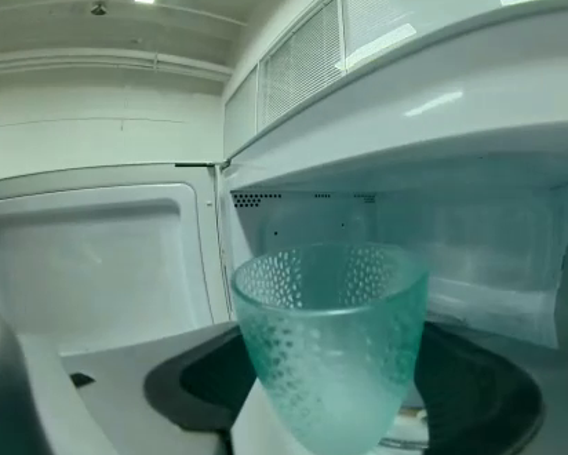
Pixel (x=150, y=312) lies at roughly 217mm from the camera.
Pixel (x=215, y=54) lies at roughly 2434mm from the camera.
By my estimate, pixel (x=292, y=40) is 1280mm from the camera.
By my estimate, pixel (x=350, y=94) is 69mm from the camera.
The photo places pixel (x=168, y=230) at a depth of 220mm.
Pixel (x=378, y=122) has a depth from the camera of 61mm.
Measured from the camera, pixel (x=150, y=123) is 2423mm away.
